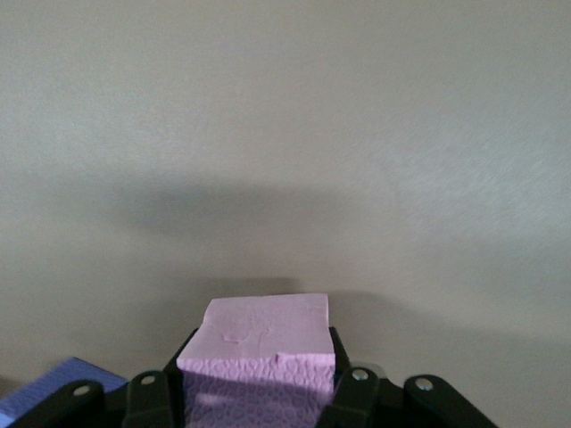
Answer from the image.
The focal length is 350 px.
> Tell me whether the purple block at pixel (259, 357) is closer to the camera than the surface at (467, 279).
yep
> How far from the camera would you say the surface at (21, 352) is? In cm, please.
approx. 24.5 cm
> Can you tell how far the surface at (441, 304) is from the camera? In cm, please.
approx. 20.5 cm
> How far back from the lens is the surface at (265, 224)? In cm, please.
approx. 21.6 cm
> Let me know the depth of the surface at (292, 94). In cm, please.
approx. 20.9 cm
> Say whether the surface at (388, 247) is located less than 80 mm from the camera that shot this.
nope
